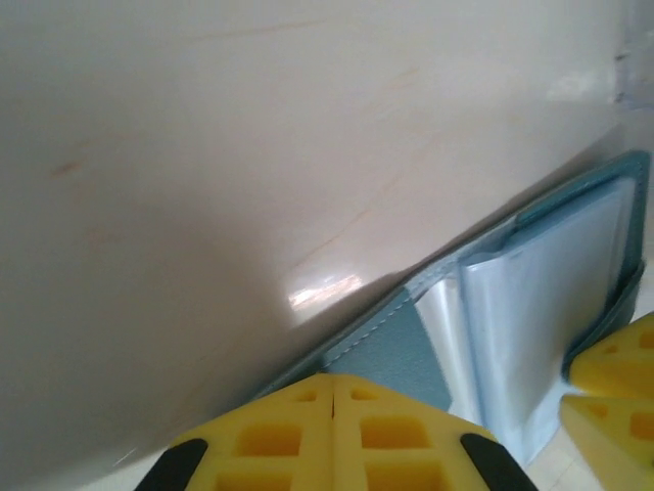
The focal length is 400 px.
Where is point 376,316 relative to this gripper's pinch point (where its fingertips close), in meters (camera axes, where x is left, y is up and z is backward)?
(-0.011, 0.017, -0.010)

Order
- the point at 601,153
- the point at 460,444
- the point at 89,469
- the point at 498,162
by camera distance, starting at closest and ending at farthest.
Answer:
1. the point at 460,444
2. the point at 89,469
3. the point at 498,162
4. the point at 601,153

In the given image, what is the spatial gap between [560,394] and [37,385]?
0.176 metres

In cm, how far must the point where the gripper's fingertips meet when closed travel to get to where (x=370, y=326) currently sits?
1.9

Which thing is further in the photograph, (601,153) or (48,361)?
(601,153)

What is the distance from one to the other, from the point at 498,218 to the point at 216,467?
10.3 cm

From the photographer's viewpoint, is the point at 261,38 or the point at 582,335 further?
the point at 582,335

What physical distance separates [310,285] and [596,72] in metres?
0.113

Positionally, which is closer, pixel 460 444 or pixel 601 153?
pixel 460 444

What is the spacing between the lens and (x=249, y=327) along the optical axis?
0.091 m

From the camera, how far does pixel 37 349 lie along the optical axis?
0.070 meters

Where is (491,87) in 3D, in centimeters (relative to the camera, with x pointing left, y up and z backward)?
(-4.3, 4.1, -10.5)

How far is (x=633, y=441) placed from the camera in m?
0.116

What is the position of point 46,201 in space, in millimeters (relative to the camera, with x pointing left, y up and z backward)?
(46, 7, -64)

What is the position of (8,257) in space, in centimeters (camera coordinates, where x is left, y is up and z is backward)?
(5.1, -0.2, -6.4)

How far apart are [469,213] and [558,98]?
0.148ft

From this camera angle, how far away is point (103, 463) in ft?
0.272

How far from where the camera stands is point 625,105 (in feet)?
0.454

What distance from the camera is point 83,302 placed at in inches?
2.82

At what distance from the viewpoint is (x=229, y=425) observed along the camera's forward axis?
0.222ft

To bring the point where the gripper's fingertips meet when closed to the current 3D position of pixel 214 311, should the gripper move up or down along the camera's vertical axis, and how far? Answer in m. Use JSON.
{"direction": "up", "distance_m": 0.021}

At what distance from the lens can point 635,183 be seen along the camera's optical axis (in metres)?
0.145

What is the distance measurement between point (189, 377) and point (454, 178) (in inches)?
3.23

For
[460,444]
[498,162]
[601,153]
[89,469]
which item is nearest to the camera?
[460,444]

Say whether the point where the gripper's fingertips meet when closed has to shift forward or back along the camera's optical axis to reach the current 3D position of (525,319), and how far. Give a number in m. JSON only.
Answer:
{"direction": "forward", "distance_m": 0.038}

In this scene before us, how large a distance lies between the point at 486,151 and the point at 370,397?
7.4cm

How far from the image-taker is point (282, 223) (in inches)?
3.41
